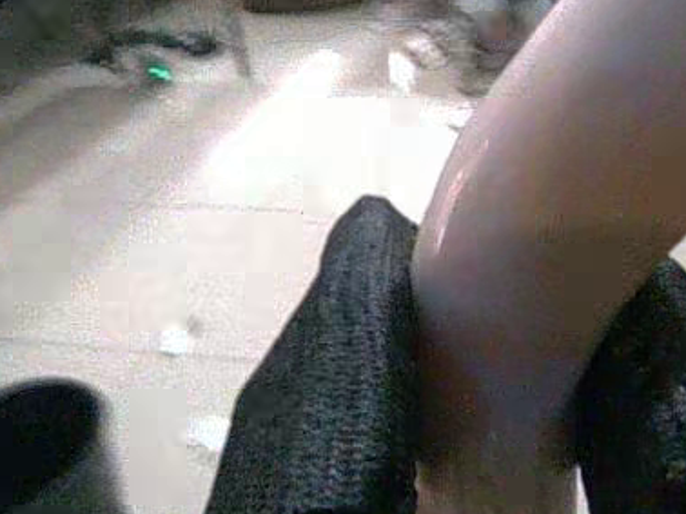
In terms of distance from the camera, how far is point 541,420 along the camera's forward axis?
0.08 m

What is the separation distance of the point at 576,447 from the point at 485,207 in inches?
1.22

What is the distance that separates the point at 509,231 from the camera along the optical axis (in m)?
0.07

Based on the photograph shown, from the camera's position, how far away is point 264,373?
0.07 m

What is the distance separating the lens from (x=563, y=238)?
0.207 ft

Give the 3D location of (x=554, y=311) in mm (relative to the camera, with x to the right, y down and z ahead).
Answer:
(20, 5, 67)

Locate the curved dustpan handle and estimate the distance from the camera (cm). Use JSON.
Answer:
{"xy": [656, 97], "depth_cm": 5.7}

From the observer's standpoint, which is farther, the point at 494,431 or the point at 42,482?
the point at 42,482

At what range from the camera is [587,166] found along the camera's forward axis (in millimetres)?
60

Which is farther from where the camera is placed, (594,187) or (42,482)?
(42,482)

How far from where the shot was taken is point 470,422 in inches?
3.09

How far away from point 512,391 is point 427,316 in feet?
0.04

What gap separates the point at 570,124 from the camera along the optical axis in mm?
60

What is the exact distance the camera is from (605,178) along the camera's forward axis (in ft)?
0.20

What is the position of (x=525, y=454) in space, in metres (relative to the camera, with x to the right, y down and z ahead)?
(0.020, 0.021, 0.080)

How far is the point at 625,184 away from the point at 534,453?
3.3 cm

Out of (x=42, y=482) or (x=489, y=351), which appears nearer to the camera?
(x=489, y=351)
